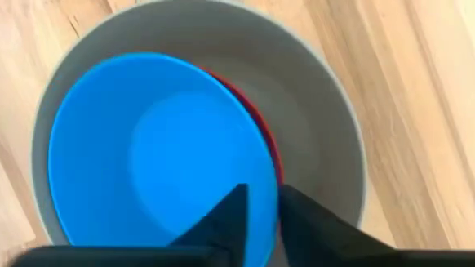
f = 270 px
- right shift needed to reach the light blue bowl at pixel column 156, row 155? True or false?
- False
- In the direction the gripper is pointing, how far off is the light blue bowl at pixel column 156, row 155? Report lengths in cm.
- 4.9 centimetres
